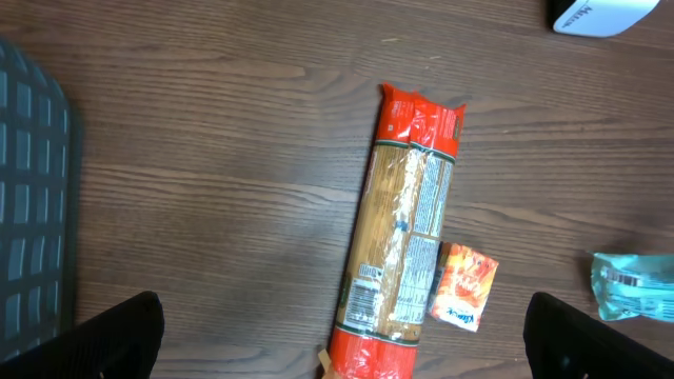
camera to the surface at (90, 107) distance pls
(a) 330 mm
(b) 880 mm
(c) 539 mm

a

camera to the surface at (187, 292) distance pls
(a) 666 mm
(b) 327 mm
(c) 1356 mm
(d) 2760 mm

b

camera to the surface at (350, 33) distance pls
(a) 1043 mm
(b) 1757 mm
(c) 367 mm
(d) 619 mm

c

